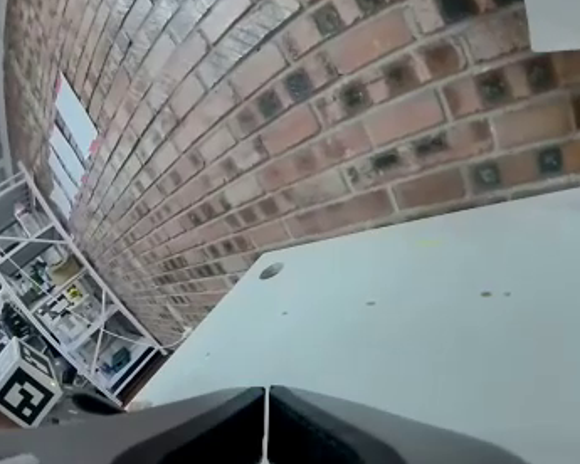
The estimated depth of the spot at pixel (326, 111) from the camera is 41 cm.
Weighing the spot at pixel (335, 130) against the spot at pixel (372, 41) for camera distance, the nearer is the spot at pixel (372, 41).
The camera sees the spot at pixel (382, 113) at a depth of 38 cm.
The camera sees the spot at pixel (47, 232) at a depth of 151 cm.
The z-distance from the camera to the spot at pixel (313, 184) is 50 cm.
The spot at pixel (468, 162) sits 35 cm from the camera.
